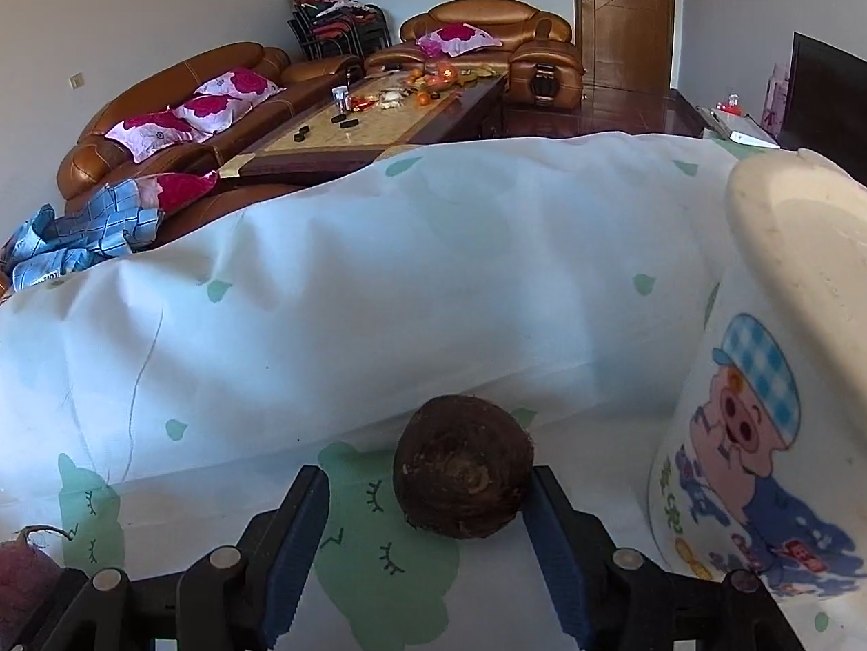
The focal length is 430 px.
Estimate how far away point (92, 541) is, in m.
0.121
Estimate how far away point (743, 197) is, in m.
0.052
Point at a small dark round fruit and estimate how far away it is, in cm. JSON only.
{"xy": [461, 455], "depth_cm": 10.8}
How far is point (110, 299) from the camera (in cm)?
13.2
